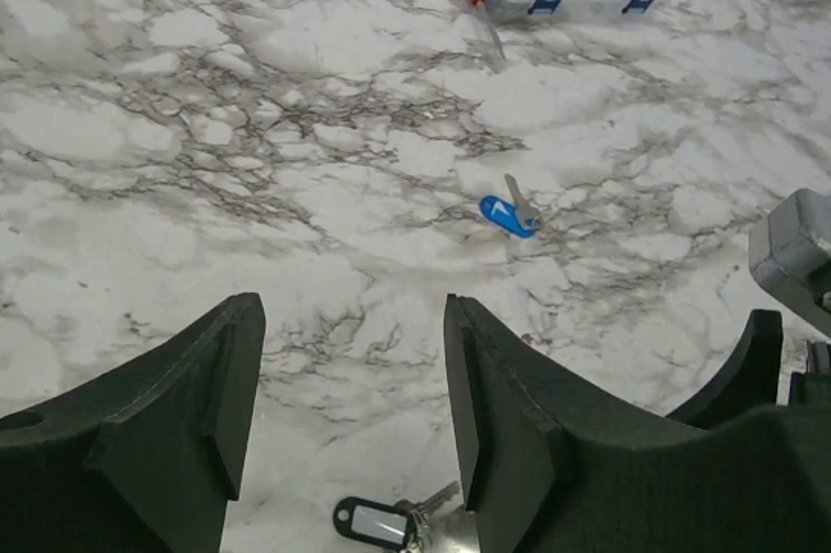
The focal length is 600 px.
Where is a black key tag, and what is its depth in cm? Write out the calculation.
Pixel: (369, 523)
Edges: (335, 513), (414, 534)
Span in the image = √((414 − 335)² + (534 − 513)²) = 82 px
True span ≈ 4.8 cm
Distance = focal length × true span / span in the image = 600 × 4.8 / 82 = 35.1 cm
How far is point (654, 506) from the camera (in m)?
0.048
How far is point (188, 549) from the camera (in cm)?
9.5
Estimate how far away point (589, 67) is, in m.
0.580
